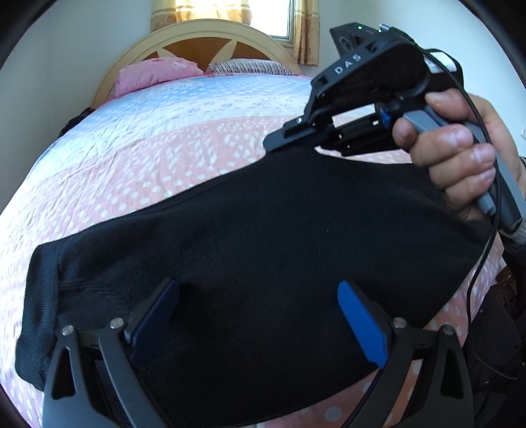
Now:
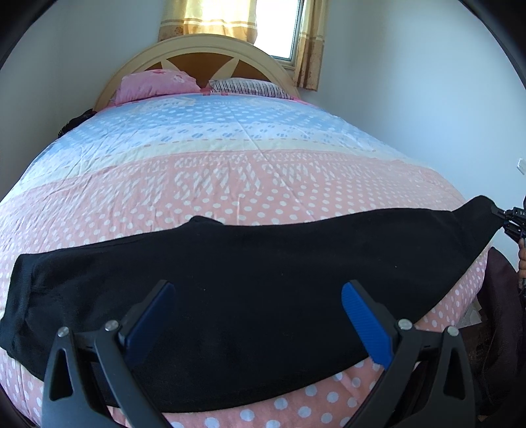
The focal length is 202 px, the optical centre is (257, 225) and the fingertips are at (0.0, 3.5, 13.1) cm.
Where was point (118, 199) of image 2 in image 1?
[162, 165]
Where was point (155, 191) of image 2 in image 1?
[206, 152]
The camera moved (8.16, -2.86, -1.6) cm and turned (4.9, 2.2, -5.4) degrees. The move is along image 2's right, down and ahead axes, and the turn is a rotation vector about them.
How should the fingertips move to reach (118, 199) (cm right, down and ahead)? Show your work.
Same point in image 1: (162, 165)
Lens distortion: too large to triangulate
Depth ~ 23.9 cm
Right of the camera ~ -20.0 cm
Down from the camera ~ -3.7 cm
From the fingertips = (right, down, depth) - fingertips = (-20.0, -3.7, 23.9) - (0.0, 3.5, 13.1) = (-20.0, -7.2, 10.8) cm
Would closing now pinch that exact spot? no
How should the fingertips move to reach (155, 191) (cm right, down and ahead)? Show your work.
Same point in image 1: (206, 152)
Lens distortion: too large to triangulate
Depth ~ 26.2 cm
Right of the camera ~ -14.8 cm
Down from the camera ~ -4.9 cm
From the fingertips = (right, down, depth) - fingertips = (-14.8, -4.9, 26.2) - (0.0, 3.5, 13.1) = (-14.8, -8.4, 13.1) cm
Would closing now pinch that exact spot? no
